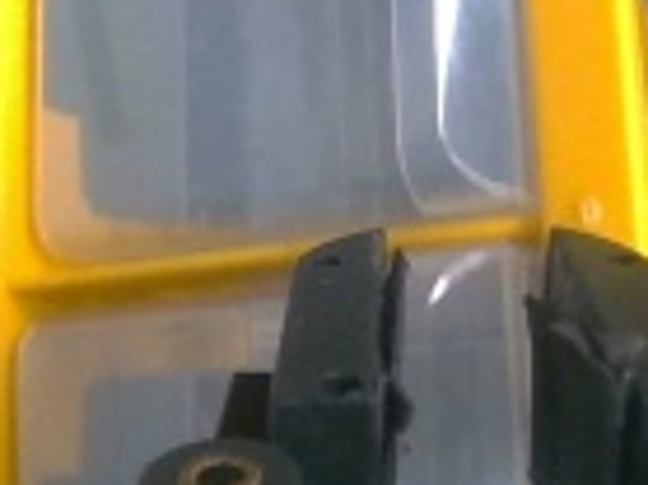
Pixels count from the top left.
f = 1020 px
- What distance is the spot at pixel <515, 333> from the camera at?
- approximately 3.7 inches
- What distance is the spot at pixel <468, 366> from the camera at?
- approximately 3.7 inches
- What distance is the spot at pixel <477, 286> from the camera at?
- approximately 3.9 inches
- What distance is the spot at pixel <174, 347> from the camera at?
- approximately 5.1 inches
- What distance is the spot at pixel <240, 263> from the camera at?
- approximately 4.8 inches
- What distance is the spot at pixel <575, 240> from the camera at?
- approximately 4.3 inches
